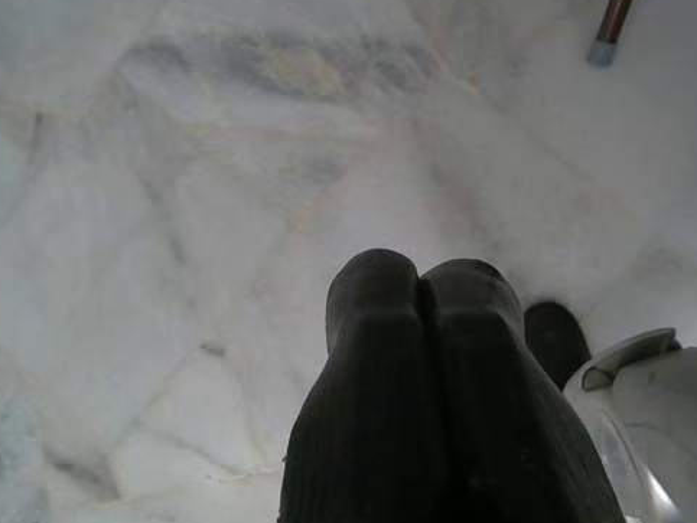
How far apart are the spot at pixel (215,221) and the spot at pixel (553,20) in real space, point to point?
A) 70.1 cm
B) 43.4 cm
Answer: B)
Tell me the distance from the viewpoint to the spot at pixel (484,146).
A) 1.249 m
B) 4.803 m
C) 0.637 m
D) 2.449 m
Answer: C)
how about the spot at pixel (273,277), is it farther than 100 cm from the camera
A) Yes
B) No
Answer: B)
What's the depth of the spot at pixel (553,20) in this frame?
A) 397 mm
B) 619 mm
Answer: B)
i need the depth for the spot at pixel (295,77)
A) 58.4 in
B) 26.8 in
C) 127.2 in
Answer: B)
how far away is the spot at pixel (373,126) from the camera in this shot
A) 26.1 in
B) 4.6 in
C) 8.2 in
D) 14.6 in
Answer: A)
